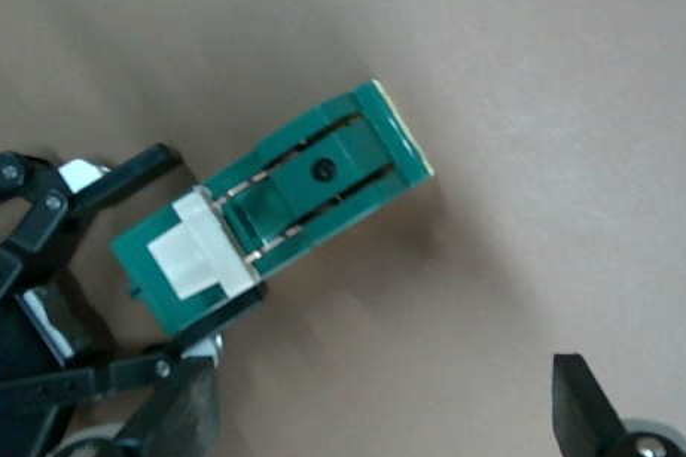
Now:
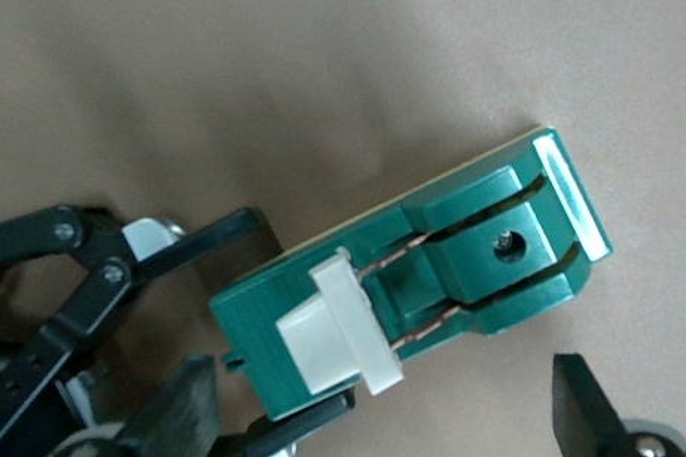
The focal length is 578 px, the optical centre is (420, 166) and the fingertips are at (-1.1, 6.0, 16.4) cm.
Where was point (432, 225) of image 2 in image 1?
[263, 160]
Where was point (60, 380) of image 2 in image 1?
[18, 293]
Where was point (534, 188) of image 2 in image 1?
[346, 123]
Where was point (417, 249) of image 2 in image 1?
[263, 183]
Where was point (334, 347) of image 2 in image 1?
[196, 262]
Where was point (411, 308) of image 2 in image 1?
[267, 232]
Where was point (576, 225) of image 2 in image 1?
[392, 149]
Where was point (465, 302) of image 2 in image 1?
[296, 219]
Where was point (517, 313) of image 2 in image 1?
[332, 222]
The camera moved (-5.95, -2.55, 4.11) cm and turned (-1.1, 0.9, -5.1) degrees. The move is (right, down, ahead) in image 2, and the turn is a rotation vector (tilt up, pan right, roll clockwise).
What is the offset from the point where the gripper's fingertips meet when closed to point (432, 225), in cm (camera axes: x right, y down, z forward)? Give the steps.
Match in image 1: (263, 160)
Lens distortion: small
Corrected for the turn = (263, 160) rotated by (1.1, -0.9, 5.1) degrees = (255, 134)
Parallax in x = 255 - 432 = -177 px
Pixels from centre = 255 - 420 = -165 px
Depth = (focal length * move right - pixels from centre * move ahead) / parallax = (578 * (-5.95) - (-165) * 4.11) / (-177) = (-3439.1 - (-678.15)) / (-177) = -2760.95 / (-177) = 15.6 cm
Right of the camera = (x - centre x) * depth / focal length = (432 - 420) * 15.6 / 578 = 0.3 cm
Down from the camera = (y - centre y) * depth / focal length = (225 - 166) * 15.6 / 578 = 1.6 cm
Offset = (right, down, depth) - fingertips = (0.3, 1.6, 15.6) - (-1.1, 6.0, 16.4) = (1.4, -4.4, -0.8) cm
Is that point where the fingertips would close? no
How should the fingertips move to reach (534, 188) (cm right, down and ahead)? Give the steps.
Match in image 1: (346, 123)
Lens distortion: small
Corrected for the turn = (346, 123) rotated by (1.1, -0.9, 5.1) degrees = (341, 105)
Parallax in x = 341 - 534 = -193 px
Pixels from centre = 341 - 420 = -79 px
Depth = (focal length * move right - pixels from centre * move ahead) / parallax = (578 * (-5.95) - (-79) * 4.11) / (-193) = (-3439.1 - (-324.69)) / (-193) = -3114.41 / (-193) = 16.1 cm
Right of the camera = (x - centre x) * depth / focal length = (534 - 420) * 16.1 / 578 = 3.2 cm
Down from the camera = (y - centre y) * depth / focal length = (188 - 166) * 16.1 / 578 = 0.6 cm
Offset = (right, down, depth) - fingertips = (3.2, 0.6, 16.1) - (-1.1, 6.0, 16.4) = (4.3, -5.4, -0.3) cm
Is that point where the fingertips would close? no
